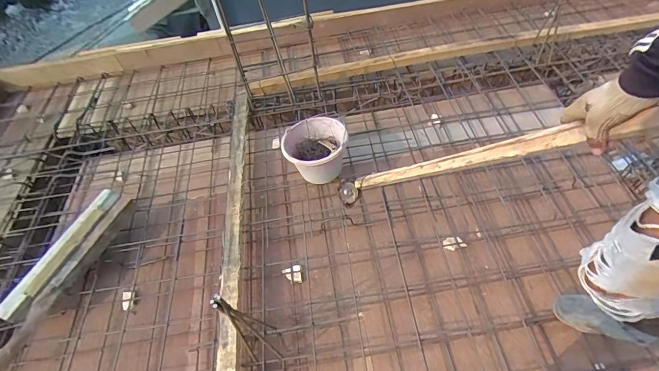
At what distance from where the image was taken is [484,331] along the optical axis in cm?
112.5

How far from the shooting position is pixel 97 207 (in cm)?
139.9

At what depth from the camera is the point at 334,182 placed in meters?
1.49

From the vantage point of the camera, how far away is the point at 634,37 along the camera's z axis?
78.94 inches

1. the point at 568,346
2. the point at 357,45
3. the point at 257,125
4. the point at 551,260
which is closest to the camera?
the point at 568,346

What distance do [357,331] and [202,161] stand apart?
1017mm

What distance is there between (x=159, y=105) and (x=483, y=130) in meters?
1.59

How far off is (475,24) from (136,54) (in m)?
1.96

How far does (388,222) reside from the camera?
1.39 metres

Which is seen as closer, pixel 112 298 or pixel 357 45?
pixel 112 298

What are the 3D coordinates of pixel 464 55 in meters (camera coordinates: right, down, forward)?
(0.734, -0.706, 1.963)

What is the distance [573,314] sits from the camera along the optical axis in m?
1.04

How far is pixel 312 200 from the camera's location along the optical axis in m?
1.52

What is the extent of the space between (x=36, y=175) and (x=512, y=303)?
2049mm

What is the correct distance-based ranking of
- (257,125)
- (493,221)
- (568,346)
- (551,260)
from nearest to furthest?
1. (568,346)
2. (551,260)
3. (493,221)
4. (257,125)

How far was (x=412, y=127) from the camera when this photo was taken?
1.69m

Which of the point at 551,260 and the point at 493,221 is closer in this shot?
the point at 551,260

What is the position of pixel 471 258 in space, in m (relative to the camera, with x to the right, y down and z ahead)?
(0.517, 0.267, 1.310)

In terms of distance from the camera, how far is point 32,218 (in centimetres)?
155.3

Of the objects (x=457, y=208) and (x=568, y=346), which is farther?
(x=457, y=208)

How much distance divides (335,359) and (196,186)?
930mm

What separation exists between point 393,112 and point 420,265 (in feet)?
2.70

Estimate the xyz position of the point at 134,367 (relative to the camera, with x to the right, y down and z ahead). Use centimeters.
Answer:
(-63.2, 58.9, 117.4)
